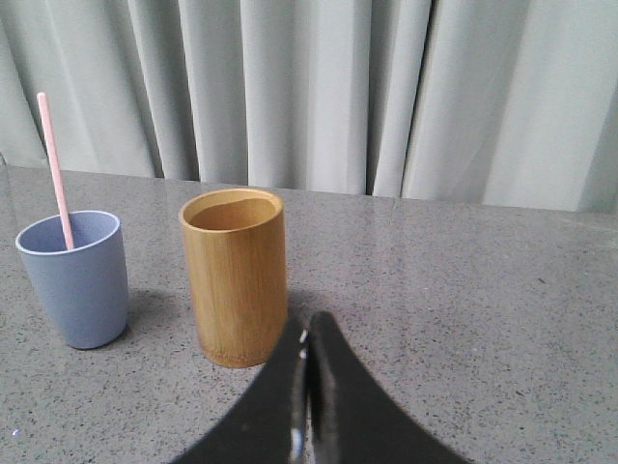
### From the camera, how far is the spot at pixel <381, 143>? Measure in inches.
About 26.7 inches.

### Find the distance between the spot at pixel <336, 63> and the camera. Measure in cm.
About 64.3 centimetres.

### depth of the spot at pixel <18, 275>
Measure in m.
About 0.528 metres.

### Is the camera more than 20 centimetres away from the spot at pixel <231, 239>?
Yes.

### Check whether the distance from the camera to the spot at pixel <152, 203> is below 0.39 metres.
No.

